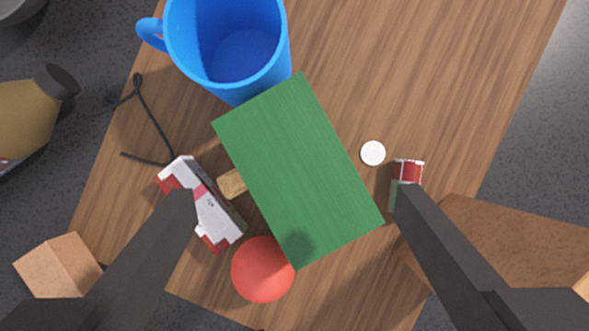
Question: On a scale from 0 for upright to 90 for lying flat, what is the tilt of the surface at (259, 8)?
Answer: 0°.

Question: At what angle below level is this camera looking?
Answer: 87°.

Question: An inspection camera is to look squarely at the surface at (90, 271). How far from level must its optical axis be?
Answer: 0°.

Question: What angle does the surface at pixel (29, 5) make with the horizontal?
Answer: 68°.

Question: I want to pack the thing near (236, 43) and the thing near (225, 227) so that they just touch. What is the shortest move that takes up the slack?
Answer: 6.3 centimeters.

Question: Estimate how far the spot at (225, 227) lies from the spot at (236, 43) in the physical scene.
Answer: 17.3 centimeters.

